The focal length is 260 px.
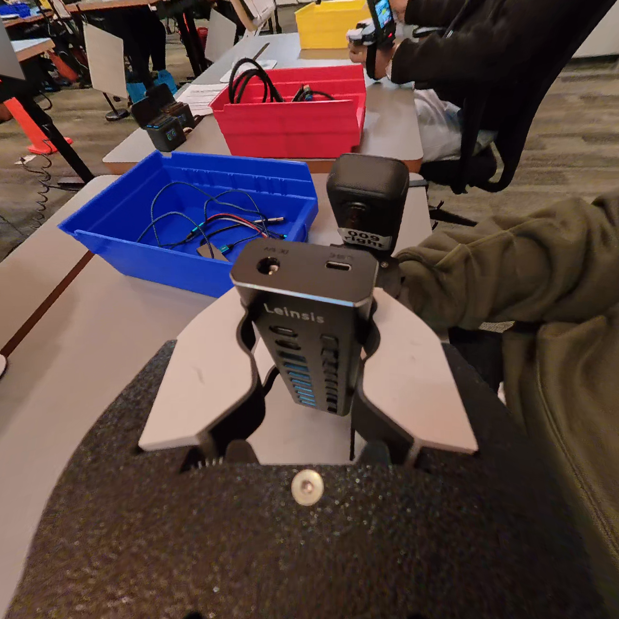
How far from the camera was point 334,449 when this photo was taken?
26.0 centimetres

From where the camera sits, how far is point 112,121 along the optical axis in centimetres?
279.6

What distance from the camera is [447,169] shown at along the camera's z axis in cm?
89.9

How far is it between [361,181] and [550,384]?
0.799 feet

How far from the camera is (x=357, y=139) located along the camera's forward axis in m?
0.511

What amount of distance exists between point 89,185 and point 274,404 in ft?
2.277

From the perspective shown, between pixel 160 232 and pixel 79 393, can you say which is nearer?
pixel 79 393

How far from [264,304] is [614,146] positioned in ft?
9.569

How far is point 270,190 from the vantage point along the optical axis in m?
0.428

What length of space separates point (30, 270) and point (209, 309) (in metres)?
0.572

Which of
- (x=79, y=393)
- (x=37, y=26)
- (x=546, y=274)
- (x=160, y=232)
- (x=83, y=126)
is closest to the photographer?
(x=546, y=274)

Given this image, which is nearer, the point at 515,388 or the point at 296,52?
the point at 515,388

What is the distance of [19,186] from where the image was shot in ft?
6.988

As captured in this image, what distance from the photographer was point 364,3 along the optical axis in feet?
3.100

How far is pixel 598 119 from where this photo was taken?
6.557ft

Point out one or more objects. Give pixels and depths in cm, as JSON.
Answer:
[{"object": "black multi-port USB hub", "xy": [308, 335], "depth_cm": 10.9}, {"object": "blue bin", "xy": [110, 214], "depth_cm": 39.9}, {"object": "yellow bin", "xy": [328, 23], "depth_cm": 97.9}, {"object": "grey table", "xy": [83, 335], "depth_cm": 36.7}, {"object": "red bin", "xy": [288, 113], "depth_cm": 48.9}]

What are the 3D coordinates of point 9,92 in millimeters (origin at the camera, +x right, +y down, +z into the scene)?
(-1489, -1076, 1288)

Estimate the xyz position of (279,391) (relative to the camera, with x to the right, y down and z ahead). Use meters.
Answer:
(-0.034, 0.094, 0.298)
